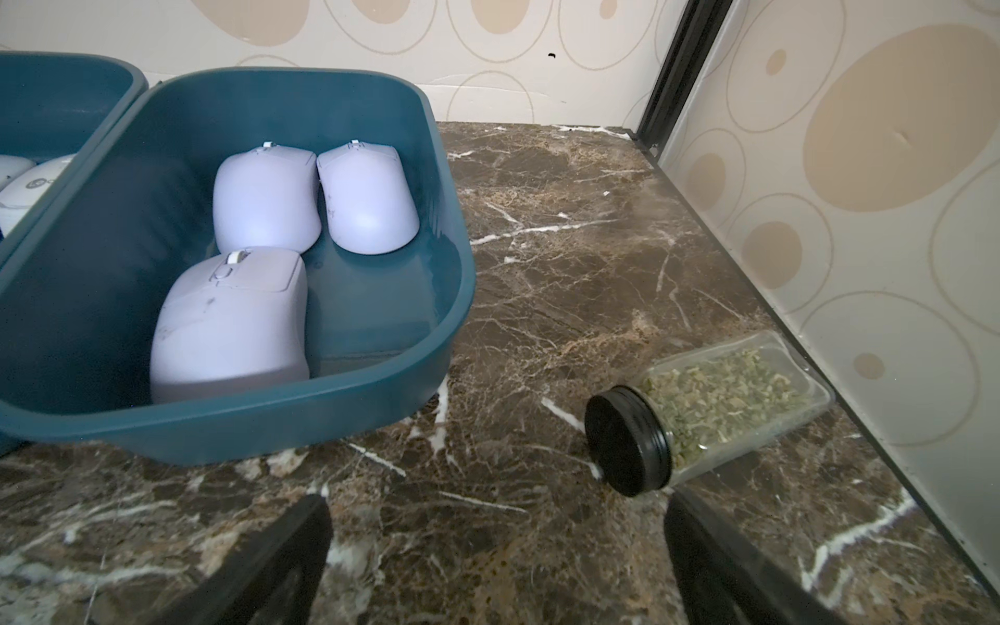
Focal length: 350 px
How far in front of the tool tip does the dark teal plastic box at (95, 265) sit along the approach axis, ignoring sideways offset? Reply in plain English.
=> Along where the gripper points, the separation between its tips and the dark teal plastic box at (95, 265) is 7.5 centimetres.
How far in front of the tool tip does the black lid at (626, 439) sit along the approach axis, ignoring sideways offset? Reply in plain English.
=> Along where the gripper points, the separation between its tips and the black lid at (626, 439) is 4.4 centimetres.
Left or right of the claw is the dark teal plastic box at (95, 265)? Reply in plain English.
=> Aligning the TCP with the dark teal plastic box at (95, 265) requires a shift to the left.
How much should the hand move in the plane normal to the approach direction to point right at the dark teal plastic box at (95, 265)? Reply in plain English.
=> The sideways and vertical offset from the gripper's axis to the dark teal plastic box at (95, 265) is 16.9 centimetres to the left and 3.8 centimetres up.
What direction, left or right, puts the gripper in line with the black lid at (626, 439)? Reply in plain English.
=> To reach the black lid at (626, 439), the hand has to go right.
